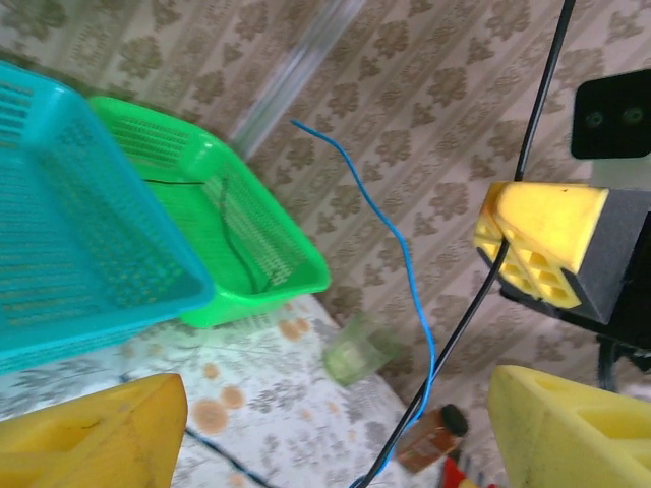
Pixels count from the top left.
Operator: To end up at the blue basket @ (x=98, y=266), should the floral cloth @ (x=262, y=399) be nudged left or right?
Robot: left
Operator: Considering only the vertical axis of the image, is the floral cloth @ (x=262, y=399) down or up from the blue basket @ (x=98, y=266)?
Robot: down
